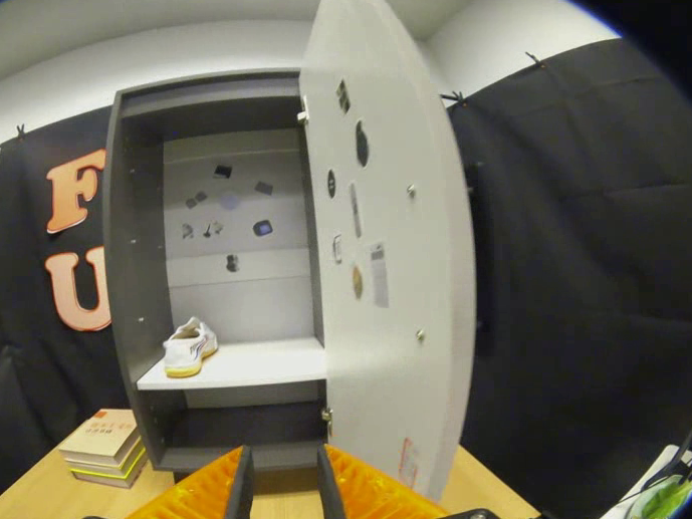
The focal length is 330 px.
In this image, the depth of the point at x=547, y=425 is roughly 0.852 m.
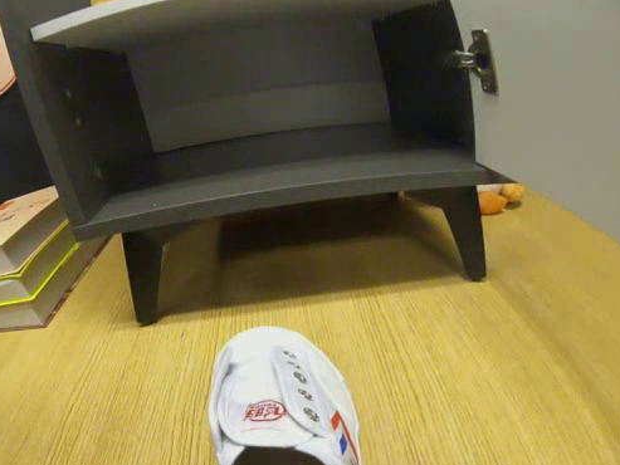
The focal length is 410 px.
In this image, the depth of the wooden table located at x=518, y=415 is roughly 0.216 m.
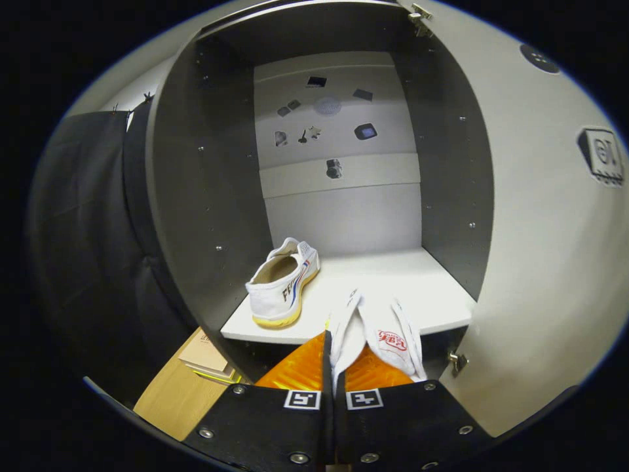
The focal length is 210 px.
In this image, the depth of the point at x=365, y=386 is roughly 0.071 m.
